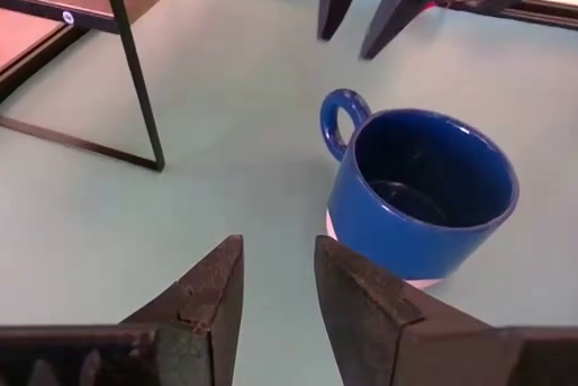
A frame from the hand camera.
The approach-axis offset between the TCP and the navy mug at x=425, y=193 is 161 mm.
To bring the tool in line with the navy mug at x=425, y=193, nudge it right.
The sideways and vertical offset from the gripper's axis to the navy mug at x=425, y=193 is 124 mm to the right and 42 mm down.
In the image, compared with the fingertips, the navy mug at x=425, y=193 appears higher.
